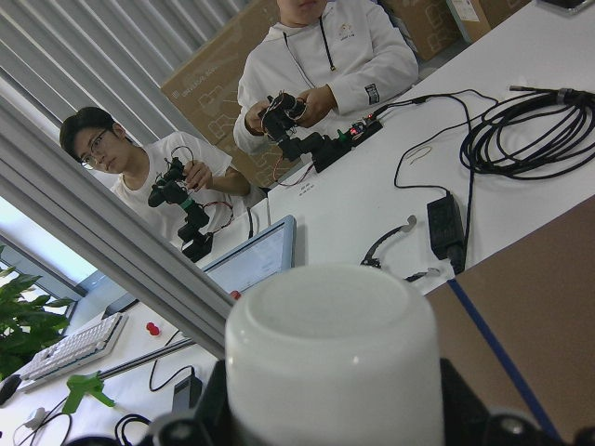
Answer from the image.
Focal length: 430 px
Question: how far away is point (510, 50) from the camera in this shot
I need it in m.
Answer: About 0.933 m.

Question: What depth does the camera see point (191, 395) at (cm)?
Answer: About 77.0 cm.

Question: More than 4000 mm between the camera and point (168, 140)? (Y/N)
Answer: N.

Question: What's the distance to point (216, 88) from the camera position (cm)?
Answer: About 273.4 cm.

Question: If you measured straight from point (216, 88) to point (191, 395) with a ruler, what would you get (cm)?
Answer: About 230.4 cm.

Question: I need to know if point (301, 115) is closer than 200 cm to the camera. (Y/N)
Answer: Y.

